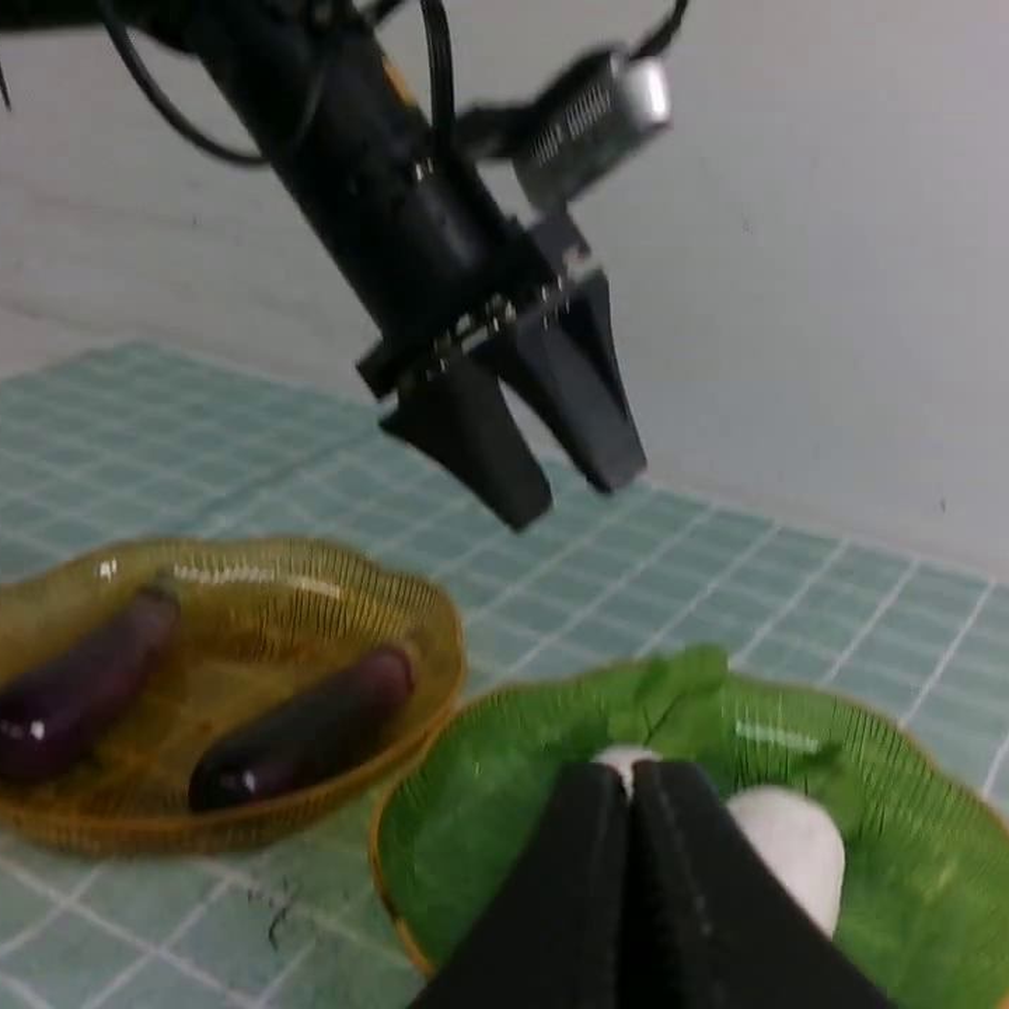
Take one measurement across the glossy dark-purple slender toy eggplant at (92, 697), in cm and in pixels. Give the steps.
True size ≈ 4.1 cm
Opposite edges: (60, 655), (113, 725)
Size in pixels = √((113 - 60)² + (725 - 655)²) = 88 px
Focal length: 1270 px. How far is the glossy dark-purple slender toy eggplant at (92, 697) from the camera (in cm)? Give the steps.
Distance from the camera = focal length · true size / size in pixels = 1270 · 4.1 / 88 = 59.2 cm
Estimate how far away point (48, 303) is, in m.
1.173
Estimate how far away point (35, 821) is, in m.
0.495
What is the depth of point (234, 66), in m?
0.426
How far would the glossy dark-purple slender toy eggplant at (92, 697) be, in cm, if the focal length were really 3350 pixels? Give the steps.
Distance from the camera = focal length · true size / size in pixels = 3350 · 4.1 / 88 = 156.1 cm
